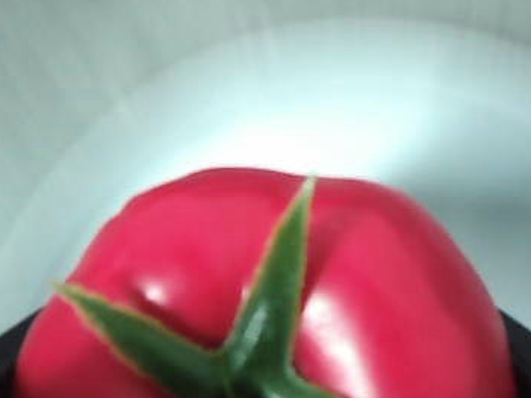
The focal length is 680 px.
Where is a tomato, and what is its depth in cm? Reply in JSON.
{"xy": [389, 342], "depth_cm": 8.2}
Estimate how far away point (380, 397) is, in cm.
8.0
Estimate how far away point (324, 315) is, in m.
0.09
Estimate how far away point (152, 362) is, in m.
0.09
